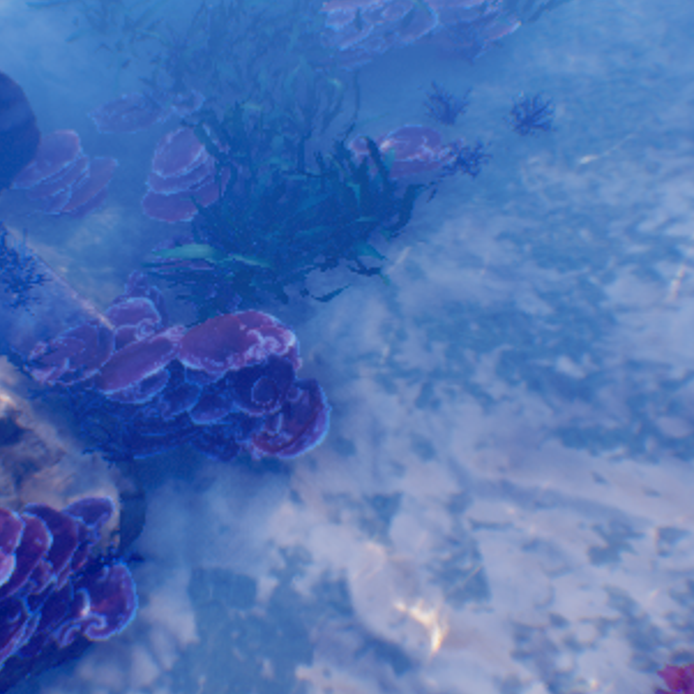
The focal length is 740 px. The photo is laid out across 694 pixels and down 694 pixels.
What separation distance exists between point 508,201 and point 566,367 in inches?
80.2

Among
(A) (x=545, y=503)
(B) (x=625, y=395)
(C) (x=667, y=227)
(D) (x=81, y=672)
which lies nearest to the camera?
(D) (x=81, y=672)

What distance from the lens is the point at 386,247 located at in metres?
8.15

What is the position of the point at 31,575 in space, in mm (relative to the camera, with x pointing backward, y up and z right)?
(-5208, -1624, -2288)

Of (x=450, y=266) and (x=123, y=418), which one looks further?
(x=450, y=266)

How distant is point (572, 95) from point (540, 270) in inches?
99.9

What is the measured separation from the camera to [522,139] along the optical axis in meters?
8.65

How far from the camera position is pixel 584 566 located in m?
6.04

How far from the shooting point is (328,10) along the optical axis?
30.6 ft

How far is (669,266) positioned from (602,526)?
105 inches

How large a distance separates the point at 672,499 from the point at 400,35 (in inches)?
253

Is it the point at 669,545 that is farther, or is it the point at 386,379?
the point at 386,379

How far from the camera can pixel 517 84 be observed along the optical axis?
9.15m

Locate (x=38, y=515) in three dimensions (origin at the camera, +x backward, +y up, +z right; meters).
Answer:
(-5.41, -1.25, -2.34)

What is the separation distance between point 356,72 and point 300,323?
3359mm

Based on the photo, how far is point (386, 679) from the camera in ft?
19.0

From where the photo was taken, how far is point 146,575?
638 centimetres

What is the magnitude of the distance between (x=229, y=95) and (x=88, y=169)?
2.16 m

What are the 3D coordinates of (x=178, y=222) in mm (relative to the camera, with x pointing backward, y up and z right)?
(-8817, 1561, -2106)

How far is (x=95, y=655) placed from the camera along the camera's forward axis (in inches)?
235

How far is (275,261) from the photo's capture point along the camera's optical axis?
797 centimetres

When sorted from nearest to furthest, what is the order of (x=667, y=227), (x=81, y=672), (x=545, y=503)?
(x=81, y=672) < (x=545, y=503) < (x=667, y=227)
